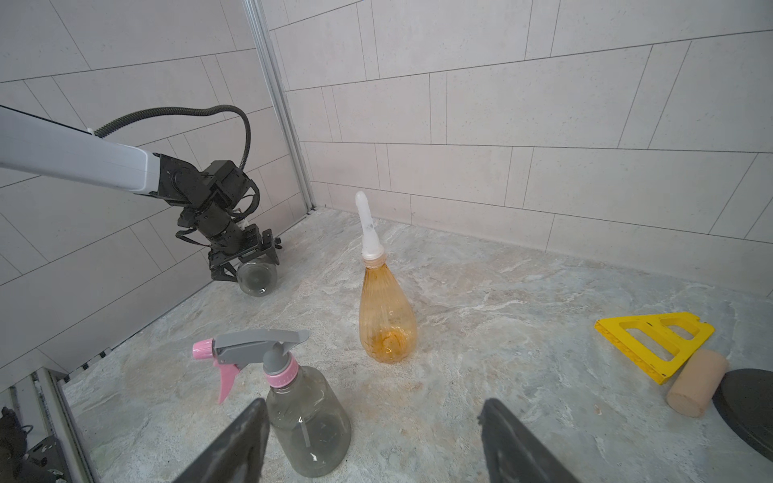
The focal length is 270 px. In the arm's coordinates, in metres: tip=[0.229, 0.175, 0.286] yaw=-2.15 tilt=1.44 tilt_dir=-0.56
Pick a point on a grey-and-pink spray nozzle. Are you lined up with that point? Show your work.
Grey-and-pink spray nozzle: pixel (237, 349)
Going straight down, the gripper lands: below the picture
Offset right in the picture ≈ -0.137 m
Offset up in the picture ≈ 0.103 m
Picture right, in the arm's axes = (cos(yaw), sin(yaw)) = (cos(-2.15), sin(-2.15)) = (-0.547, -0.837)
Picture up, in the arm's axes = (-sin(yaw), cos(yaw)) = (0.837, -0.547)
Move = offset right × picture right + offset up × picture up = -0.137 × (-0.547, -0.837) + 0.103 × (0.837, -0.547) = (0.161, 0.058) m
Target = tip + move = (0.229, 0.175) + (0.161, 0.058) = (0.390, 0.233) m
Distance to move = √(0.161² + 0.058²) = 0.171 m
Lined up (within 0.02 m)? 0.171 ≥ 0.02, so no
